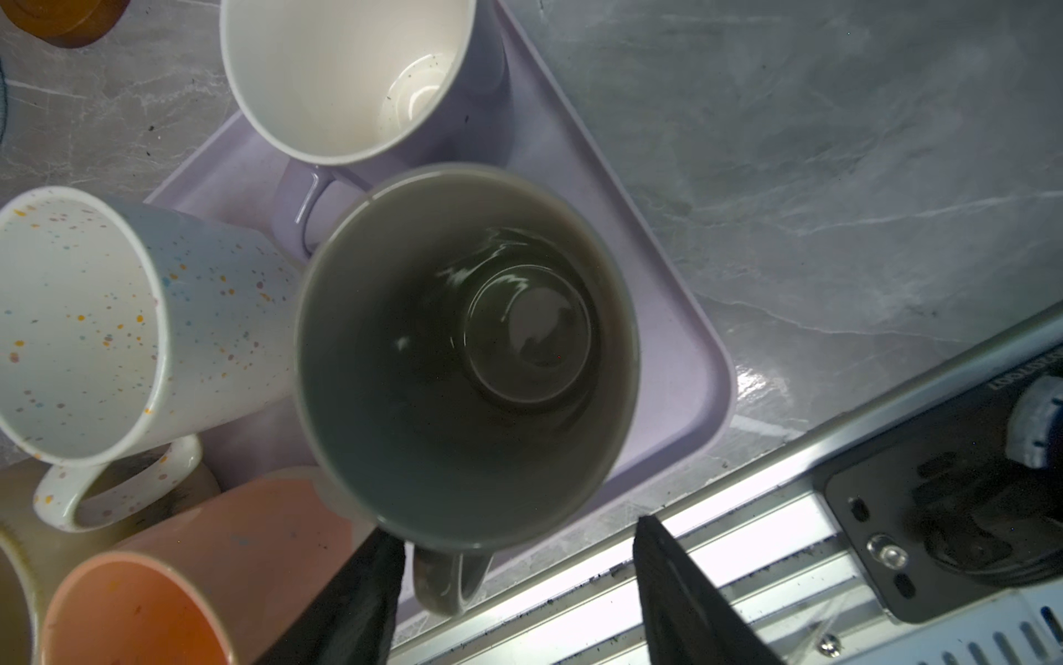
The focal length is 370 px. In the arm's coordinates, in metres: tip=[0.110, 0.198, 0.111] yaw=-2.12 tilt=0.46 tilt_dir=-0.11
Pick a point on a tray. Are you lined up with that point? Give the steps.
Tray: at (223, 183)
Spot straight below the gripper: (554, 412)
Error right in the image ≈ -0.198 m
Error up in the image ≈ 0.120 m
Image right, in the arm's axes = (cos(yaw), sin(yaw)) = (cos(-2.12), sin(-2.12)) = (-0.522, -0.853)
Image up, in the arm's axes = (-sin(yaw), cos(yaw)) = (0.853, -0.522)
Move = error right * image right + error up * image up = -0.198 * (-0.522, -0.853) + 0.120 * (0.853, -0.522) = (0.206, 0.106) m
Target = tip + move = (0.110, 0.198) + (0.206, 0.106) = (0.316, 0.304) m
Distance to move = sqrt(0.206^2 + 0.106^2) = 0.232 m
Lined up (within 0.02 m)? 0.232 >= 0.02, so no
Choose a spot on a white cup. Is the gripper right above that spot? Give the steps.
White cup: at (119, 322)
Spot straight below the gripper: (554, 412)
Error right in the image ≈ -0.197 m
Error up in the image ≈ 0.046 m
Image right, in the arm's axes = (cos(yaw), sin(yaw)) = (cos(-2.12), sin(-2.12)) = (-0.522, -0.853)
Image up, in the arm's axes = (-sin(yaw), cos(yaw)) = (0.853, -0.522)
Move = error right * image right + error up * image up = -0.197 * (-0.522, -0.853) + 0.046 * (0.853, -0.522) = (0.142, 0.144) m
Target = tip + move = (0.110, 0.198) + (0.142, 0.144) = (0.252, 0.342) m
Distance to move = sqrt(0.142^2 + 0.144^2) = 0.202 m
Lined up (within 0.02 m)? 0.202 >= 0.02, so no
